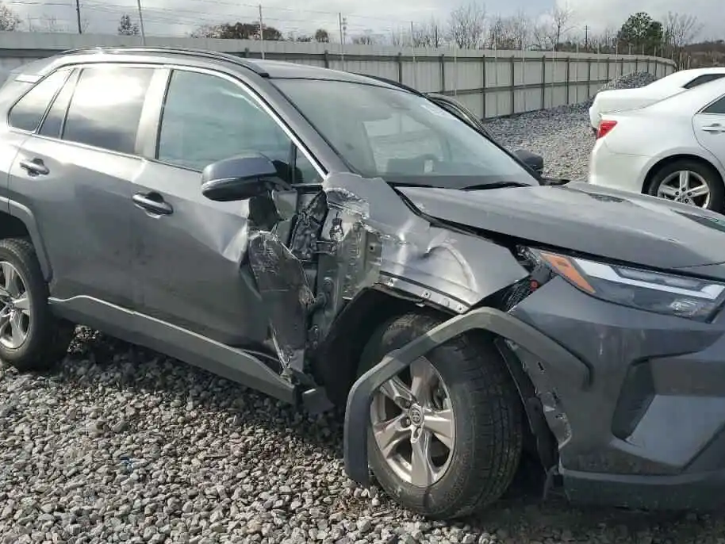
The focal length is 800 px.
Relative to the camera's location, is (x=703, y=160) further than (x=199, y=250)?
Yes

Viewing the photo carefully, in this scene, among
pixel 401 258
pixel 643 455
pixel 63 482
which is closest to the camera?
pixel 643 455

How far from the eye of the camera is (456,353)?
8.76ft

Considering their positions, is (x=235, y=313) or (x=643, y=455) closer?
(x=643, y=455)

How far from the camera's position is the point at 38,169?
4.26 metres

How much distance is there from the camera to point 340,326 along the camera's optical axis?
306 centimetres

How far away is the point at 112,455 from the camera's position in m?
3.59

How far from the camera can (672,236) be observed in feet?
9.11

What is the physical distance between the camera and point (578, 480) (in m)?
2.52

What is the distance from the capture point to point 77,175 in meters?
4.02

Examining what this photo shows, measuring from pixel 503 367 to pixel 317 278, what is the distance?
2.76ft

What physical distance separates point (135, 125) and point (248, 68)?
665 millimetres

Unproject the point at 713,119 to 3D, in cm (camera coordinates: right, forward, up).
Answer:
(333, 752, 145)

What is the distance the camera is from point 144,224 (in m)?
3.66

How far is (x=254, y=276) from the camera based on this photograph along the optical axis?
10.7 ft

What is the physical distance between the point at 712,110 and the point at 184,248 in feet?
19.6

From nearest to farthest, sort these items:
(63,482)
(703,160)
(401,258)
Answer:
(401,258), (63,482), (703,160)

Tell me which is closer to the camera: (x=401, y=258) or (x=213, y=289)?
(x=401, y=258)

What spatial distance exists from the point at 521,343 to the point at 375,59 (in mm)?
19944

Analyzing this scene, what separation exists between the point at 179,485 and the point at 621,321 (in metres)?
1.92

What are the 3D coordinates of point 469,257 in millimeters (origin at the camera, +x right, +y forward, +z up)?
(366, 2711, 50)

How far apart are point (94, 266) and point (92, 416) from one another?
742 mm

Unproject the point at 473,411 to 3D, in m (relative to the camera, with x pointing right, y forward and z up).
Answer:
(0.37, 2.63, -0.46)
